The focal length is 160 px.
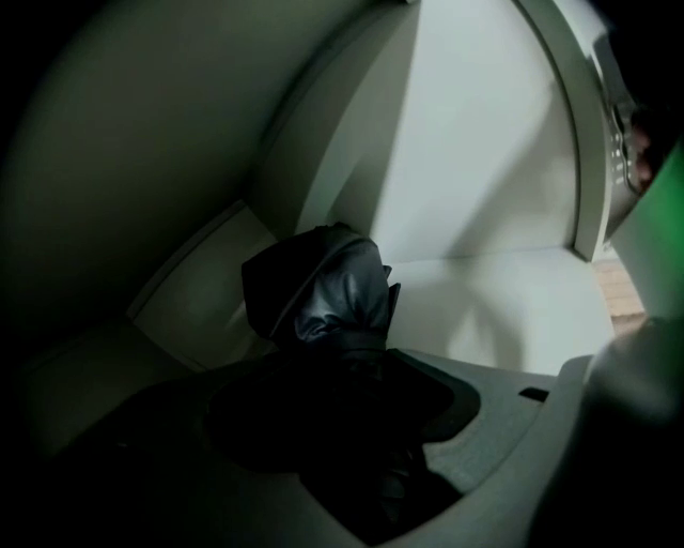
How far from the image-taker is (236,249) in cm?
26.3

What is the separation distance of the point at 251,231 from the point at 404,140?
28.8cm

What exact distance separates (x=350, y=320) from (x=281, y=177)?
0.186 m

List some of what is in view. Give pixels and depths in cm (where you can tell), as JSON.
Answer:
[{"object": "compartment floor", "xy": [502, 311]}, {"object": "black folded umbrella", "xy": [327, 295], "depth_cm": 10.0}]

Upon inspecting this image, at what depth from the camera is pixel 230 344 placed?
0.795ft

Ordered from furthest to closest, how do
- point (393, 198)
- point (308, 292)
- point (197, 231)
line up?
1. point (197, 231)
2. point (393, 198)
3. point (308, 292)

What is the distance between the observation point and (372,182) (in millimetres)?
133

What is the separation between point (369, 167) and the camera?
0.404 ft

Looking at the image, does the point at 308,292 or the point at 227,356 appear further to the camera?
the point at 227,356

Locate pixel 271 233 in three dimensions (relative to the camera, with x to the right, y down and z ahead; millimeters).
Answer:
(-143, -77, 300)

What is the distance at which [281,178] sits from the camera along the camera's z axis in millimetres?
178

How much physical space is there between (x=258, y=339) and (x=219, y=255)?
169 mm

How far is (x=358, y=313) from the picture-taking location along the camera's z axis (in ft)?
0.343

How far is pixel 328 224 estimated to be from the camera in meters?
0.202

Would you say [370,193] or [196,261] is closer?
[370,193]

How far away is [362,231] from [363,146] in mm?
92

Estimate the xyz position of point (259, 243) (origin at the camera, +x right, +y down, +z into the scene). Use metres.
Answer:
(-0.164, -0.057, 0.289)

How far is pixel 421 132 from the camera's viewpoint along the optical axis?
3.30 inches
